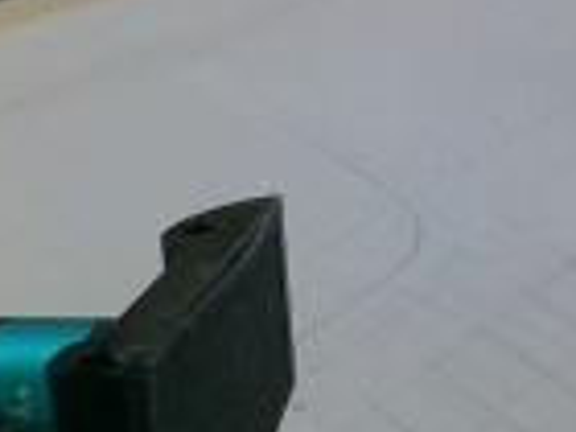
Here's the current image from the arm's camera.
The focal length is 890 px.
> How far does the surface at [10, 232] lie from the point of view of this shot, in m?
Roughly 0.296 m.
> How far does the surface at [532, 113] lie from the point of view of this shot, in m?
Roughly 0.327 m.
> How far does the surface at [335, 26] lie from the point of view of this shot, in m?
Roughly 0.395 m.
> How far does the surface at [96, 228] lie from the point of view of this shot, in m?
Roughly 0.294 m.
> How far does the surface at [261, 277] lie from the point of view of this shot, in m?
Roughly 0.096 m.
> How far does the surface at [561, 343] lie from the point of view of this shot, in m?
Roughly 0.233 m.
